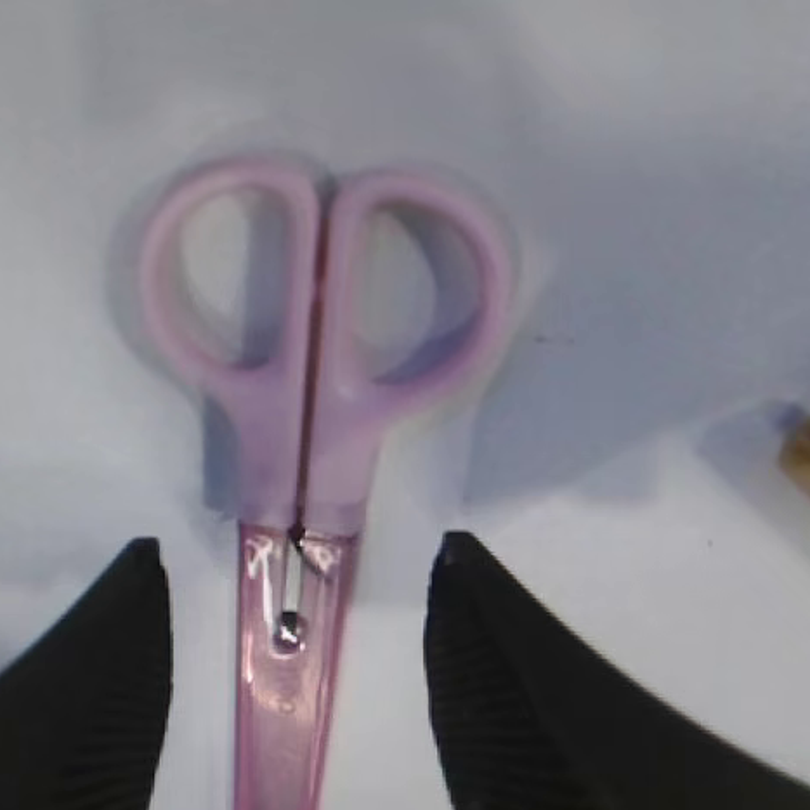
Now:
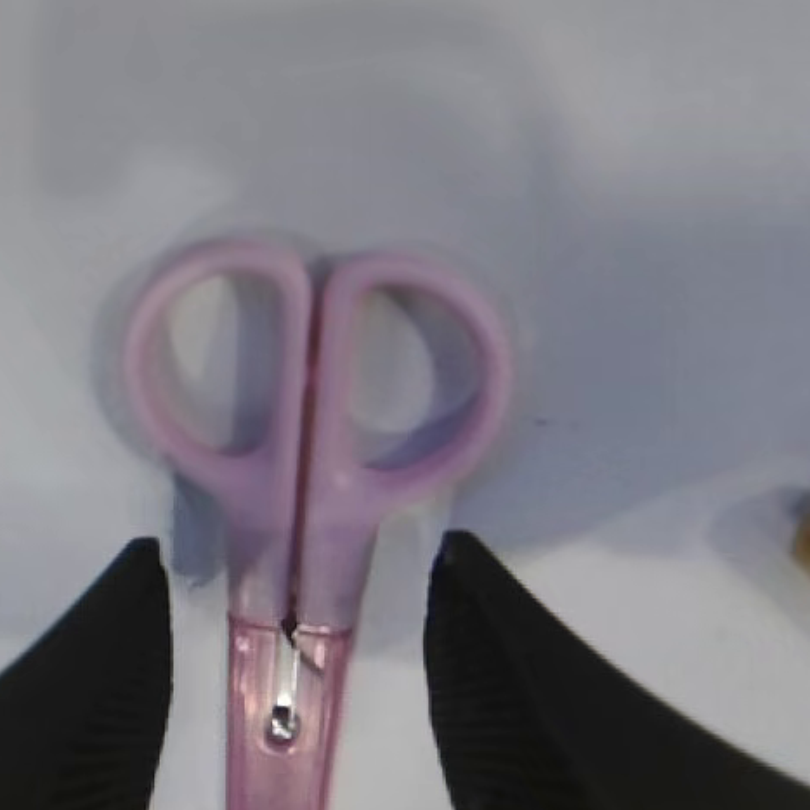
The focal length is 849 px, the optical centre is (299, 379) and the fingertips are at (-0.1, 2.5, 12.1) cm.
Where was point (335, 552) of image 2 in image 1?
[341, 462]
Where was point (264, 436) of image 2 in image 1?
[273, 350]
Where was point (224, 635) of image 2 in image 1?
[234, 561]
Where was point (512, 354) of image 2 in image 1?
[511, 272]
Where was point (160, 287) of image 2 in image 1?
[174, 205]
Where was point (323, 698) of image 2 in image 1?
[328, 603]
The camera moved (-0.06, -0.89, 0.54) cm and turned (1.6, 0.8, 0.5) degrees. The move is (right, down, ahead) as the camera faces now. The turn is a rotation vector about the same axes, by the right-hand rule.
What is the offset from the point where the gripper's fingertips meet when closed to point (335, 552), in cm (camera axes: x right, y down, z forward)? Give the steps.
Same point in image 1: (341, 462)
Lens distortion: small
Corrected for the turn = (341, 462) rotated by (-1.6, -0.8, -0.5) degrees = (330, 486)
Parallax in y = 486 − 552 = -66 px
Pixels from centre = 486 − 379 = 107 px
Depth = (focal length × move down − pixels from centre × move ahead) ÷ parallax = (849 × (-0.89) − 107 × 0.54) ÷ (-66) = (-755.61 − 57.78) ÷ (-66) = -813.39 ÷ (-66) = 12.3 cm
Right of the camera = (x − centre x) × depth ÷ focal length = (335 − 299) × 12.3 ÷ 849 = 0.5 cm
Down from the camera = (y − centre y) × depth ÷ focal length = (552 − 379) × 12.3 ÷ 849 = 2.5 cm
Offset = (right, down, depth) − fingertips = (0.5, 2.5, 12.3) − (-0.1, 2.5, 12.1) = (0.6, 0.0, 0.2) cm
Is that point where the fingertips would close? yes
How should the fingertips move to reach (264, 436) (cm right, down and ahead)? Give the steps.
Same point in image 1: (273, 350)
Lens distortion: small
Corrected for the turn = (273, 350) rotated by (-1.6, -0.8, -0.5) degrees = (261, 374)
Parallax in y = 374 − 436 = -62 px
Pixels from centre = 374 − 379 = -5 px
Depth = (focal length × move down − pixels from centre × move ahead) ÷ parallax = (849 × (-0.89) − (-5) × 0.54) ÷ (-62) = (-755.61 − (-2.7)) ÷ (-62) = -752.91 ÷ (-62) = 12.1 cm
Right of the camera = (x − centre x) × depth ÷ focal length = (264 − 299) × 12.1 ÷ 849 = -0.5 cm
Down from the camera = (y − centre y) × depth ÷ focal length = (436 − 379) × 12.1 ÷ 849 = 0.8 cm
Offset = (right, down, depth) − fingertips = (-0.5, 0.8, 12.1) − (-0.1, 2.5, 12.1) = (-0.4, -1.7, 0.0) cm
Is that point where the fingertips would close? maybe
